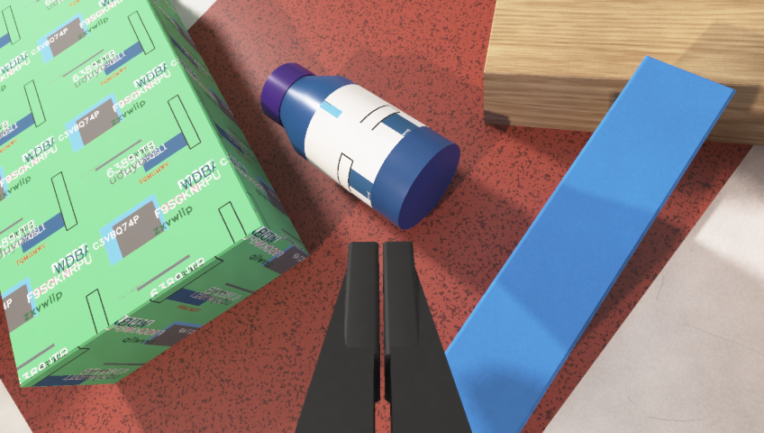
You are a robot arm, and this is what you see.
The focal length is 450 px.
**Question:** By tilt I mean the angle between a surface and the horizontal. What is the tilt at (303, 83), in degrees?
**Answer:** 27

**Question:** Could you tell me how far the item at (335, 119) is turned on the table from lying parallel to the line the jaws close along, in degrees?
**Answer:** 40

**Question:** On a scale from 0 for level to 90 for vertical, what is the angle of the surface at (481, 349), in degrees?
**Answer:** 0

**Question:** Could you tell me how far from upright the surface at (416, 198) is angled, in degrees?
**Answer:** 0

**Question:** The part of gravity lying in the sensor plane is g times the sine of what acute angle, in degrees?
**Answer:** 23

